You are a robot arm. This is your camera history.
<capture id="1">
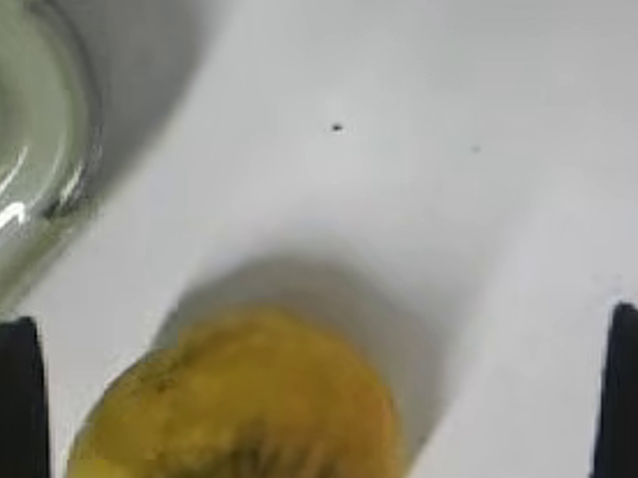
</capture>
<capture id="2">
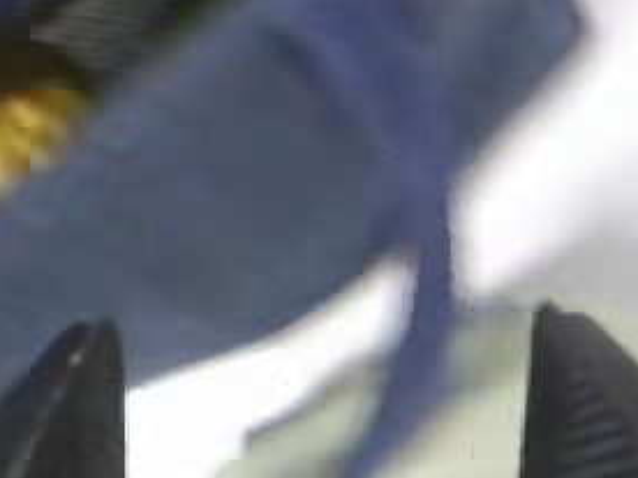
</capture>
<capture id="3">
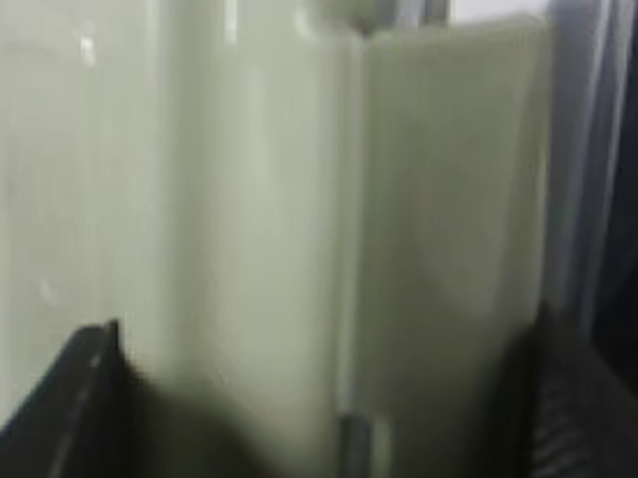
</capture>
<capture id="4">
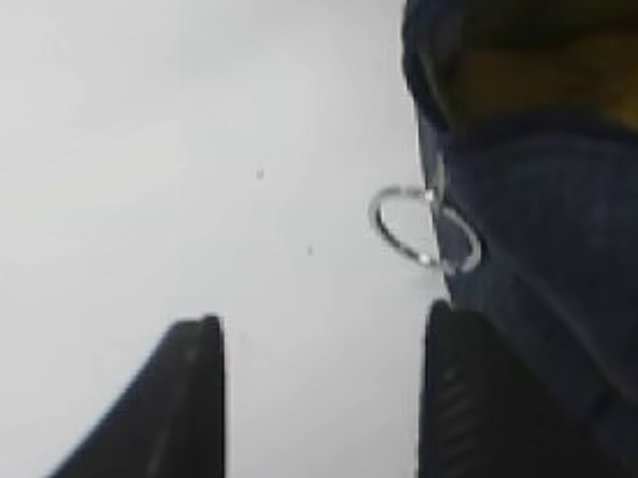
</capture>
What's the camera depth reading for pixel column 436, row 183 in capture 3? approx. 9.3 cm
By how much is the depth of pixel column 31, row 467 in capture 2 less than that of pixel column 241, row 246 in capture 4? 26.6 cm
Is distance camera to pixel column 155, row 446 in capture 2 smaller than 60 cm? yes
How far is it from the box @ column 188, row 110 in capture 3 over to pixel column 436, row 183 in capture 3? approx. 2.2 cm
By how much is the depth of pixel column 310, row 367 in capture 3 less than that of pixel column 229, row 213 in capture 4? 26.7 cm
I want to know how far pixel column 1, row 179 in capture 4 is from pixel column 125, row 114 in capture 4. approx. 4.6 cm
